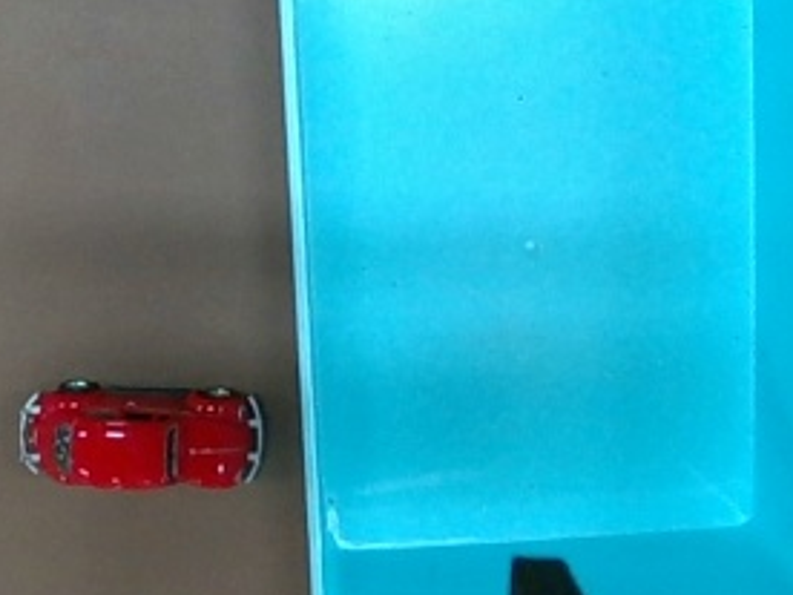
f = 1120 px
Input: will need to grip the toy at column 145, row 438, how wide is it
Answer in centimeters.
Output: 4.7 cm
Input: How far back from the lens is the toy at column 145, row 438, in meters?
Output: 0.514 m
